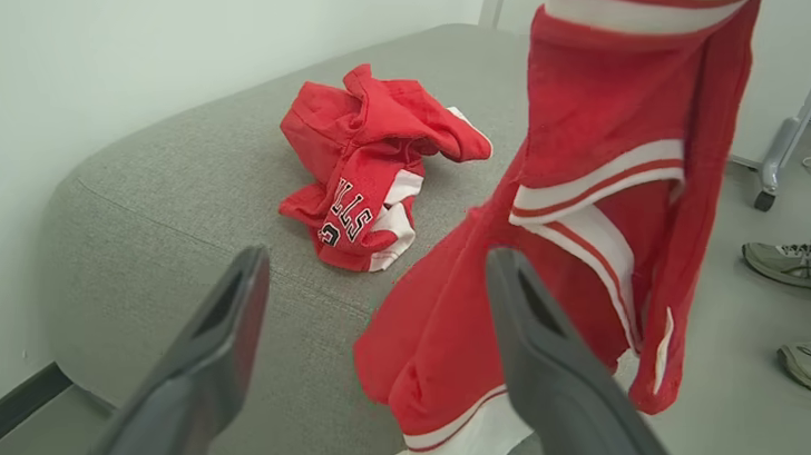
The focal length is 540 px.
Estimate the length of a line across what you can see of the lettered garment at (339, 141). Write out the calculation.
Physical size ≈ 13.4 cm
Edges: (294, 101), (412, 206)
Apparent size = √((412 − 294)² + (206 − 101)²) = 158 px
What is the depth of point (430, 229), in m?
0.452
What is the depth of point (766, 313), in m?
1.075
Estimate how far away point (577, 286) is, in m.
0.226
